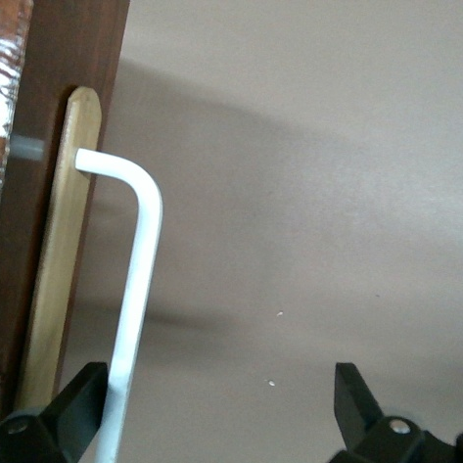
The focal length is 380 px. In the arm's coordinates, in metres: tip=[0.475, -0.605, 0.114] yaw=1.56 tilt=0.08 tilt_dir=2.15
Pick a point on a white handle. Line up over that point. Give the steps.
White handle: pixel (94, 162)
Going straight down, the gripper lands at: (222, 315)
Offset right in the picture: about -0.044 m
Offset up in the picture: about 0.091 m
Picture right, in the arm's axes = (cos(yaw), sin(yaw)) = (cos(1.56), sin(1.56)) = (0.011, 1.000)
Picture up, in the arm's axes = (-sin(yaw), cos(yaw)) = (-1.000, 0.011)
Move = offset right * picture right + offset up * picture up = -0.044 * (0.011, 1.000) + 0.091 * (-1.000, 0.011) = (-0.091, -0.043) m
Goal = tip + move = (0.475, -0.605) + (-0.091, -0.043) = (0.384, -0.648) m
Length of the move = sqrt((-0.091)^2 + (-0.043)^2) = 0.101 m
Lined up to begin with (within 0.02 m)? 0.101 >= 0.02, so no
